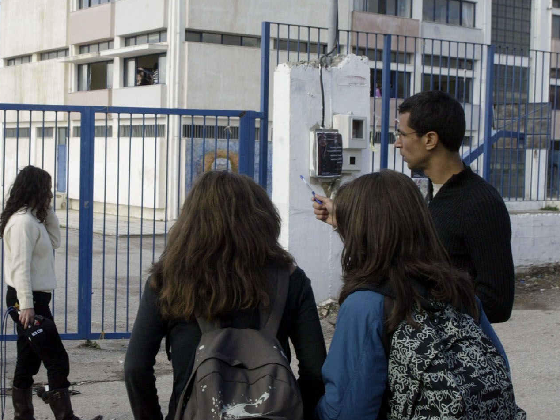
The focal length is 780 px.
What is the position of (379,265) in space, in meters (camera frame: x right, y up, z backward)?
(0.29, -0.16, -2.35)

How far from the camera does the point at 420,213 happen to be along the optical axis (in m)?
2.41

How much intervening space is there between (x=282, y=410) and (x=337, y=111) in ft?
20.7

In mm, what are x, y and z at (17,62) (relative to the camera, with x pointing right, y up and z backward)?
(-15160, 8525, -44159)

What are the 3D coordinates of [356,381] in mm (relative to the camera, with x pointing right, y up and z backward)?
(219, -493, -2277)

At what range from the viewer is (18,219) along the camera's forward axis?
4702 mm

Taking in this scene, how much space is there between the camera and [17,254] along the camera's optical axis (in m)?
4.67

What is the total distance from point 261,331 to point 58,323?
6.53 meters

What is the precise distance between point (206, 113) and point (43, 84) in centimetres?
3620

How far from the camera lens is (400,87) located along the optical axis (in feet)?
31.7

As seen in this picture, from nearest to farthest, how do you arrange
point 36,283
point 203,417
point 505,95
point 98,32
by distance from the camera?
point 203,417, point 36,283, point 505,95, point 98,32

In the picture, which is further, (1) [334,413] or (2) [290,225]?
(2) [290,225]

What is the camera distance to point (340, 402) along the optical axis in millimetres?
2281

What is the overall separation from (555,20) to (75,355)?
47455mm

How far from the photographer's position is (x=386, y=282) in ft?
7.66

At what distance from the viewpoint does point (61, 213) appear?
21.0 meters

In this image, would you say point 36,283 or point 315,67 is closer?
point 36,283

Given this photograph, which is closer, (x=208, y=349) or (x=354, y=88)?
(x=208, y=349)

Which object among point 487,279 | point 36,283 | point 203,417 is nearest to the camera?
point 203,417

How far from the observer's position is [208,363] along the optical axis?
2.16 m

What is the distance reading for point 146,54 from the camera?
3487 cm

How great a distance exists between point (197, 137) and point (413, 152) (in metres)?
7.02
